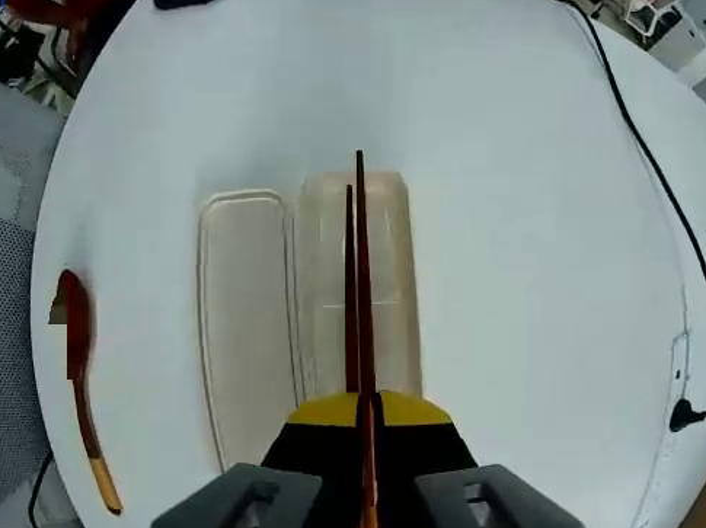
depth reading for point <517, 80> - 0.193 m.
real distance point <323, 255> to point <380, 45> - 0.166 m.
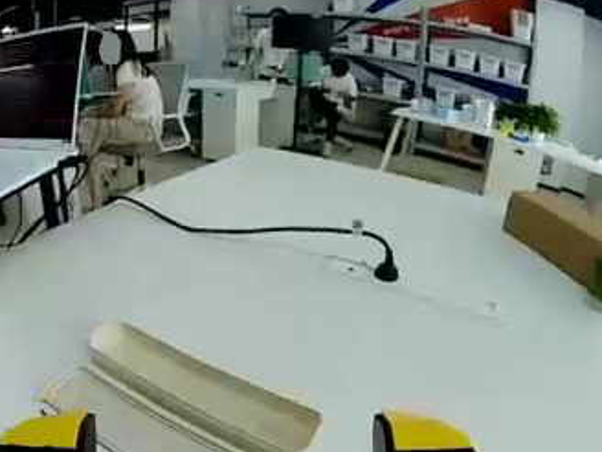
depth reading for point <166, 168> - 3.488 m.
real distance point <226, 267> to point <375, 258> - 0.239 m.
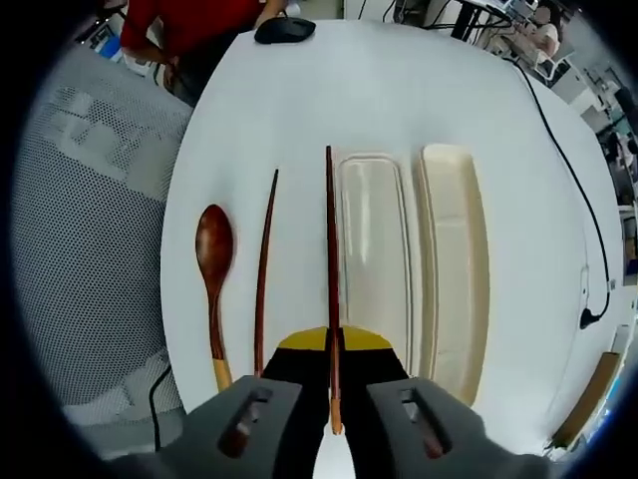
depth reading for point <230, 109> - 0.193 m.
real distance point <391, 96> to point <363, 141> - 0.075 m.
